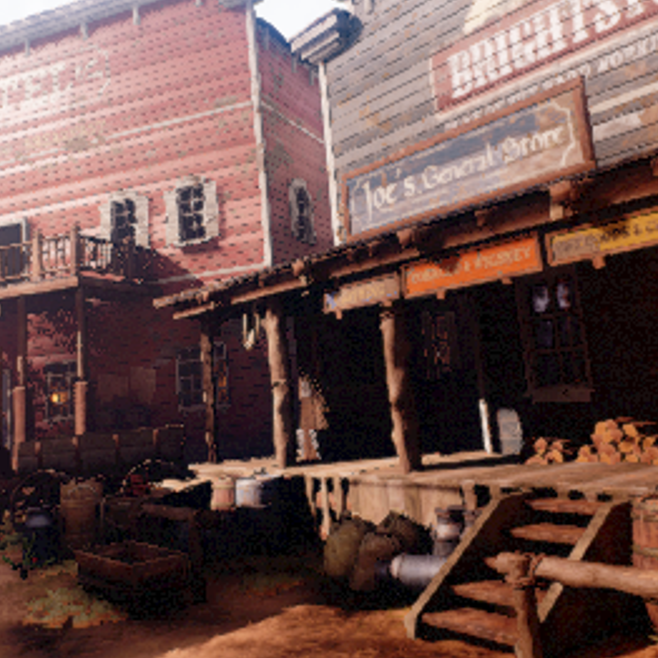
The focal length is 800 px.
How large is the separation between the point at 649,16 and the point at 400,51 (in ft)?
13.4

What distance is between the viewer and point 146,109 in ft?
66.0

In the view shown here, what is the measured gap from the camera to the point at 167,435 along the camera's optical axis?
1391cm

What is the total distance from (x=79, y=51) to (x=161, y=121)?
3591 mm

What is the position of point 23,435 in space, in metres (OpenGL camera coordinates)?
(-6.67, -2.22, -17.63)

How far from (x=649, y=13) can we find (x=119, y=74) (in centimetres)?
1517

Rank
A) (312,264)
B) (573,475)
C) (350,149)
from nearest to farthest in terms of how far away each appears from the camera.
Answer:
(573,475) → (312,264) → (350,149)

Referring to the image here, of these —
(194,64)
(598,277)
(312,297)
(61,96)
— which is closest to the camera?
(598,277)

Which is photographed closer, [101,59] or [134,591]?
[134,591]

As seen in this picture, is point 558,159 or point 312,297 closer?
point 558,159

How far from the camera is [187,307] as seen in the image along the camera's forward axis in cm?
1317

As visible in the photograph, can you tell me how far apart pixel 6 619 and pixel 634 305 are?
25.0 ft

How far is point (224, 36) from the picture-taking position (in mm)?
19316

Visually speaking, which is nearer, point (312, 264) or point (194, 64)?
point (312, 264)

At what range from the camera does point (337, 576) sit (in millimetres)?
8976

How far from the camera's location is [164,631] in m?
7.79

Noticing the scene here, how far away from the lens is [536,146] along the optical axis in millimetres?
7736

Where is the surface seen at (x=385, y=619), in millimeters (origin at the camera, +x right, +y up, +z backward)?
(495, -2565, -7627)

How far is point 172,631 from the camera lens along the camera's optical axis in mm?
7743

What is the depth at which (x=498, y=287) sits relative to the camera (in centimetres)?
1070

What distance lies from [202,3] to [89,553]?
15012 mm

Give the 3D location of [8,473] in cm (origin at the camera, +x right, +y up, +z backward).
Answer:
(-575, -249, -1456)

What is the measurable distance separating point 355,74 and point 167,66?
882 centimetres
